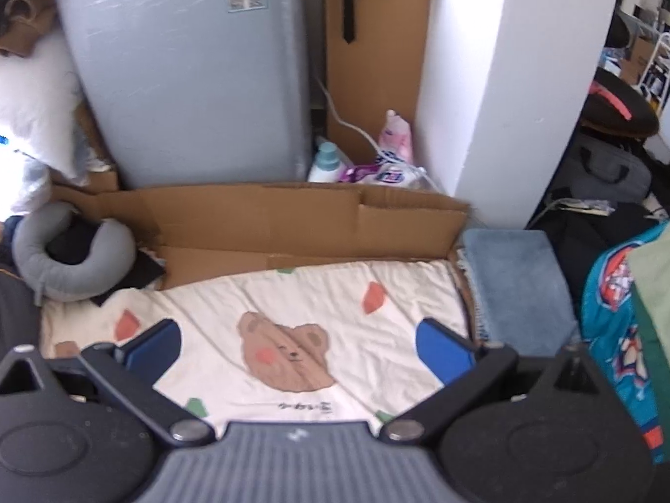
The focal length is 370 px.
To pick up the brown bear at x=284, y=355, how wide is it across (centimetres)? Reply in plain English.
Maybe 18.7 cm.
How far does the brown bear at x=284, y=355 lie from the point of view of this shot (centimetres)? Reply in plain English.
Close to 74.4 cm.
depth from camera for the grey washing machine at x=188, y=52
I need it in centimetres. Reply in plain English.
Maybe 58.0 cm.
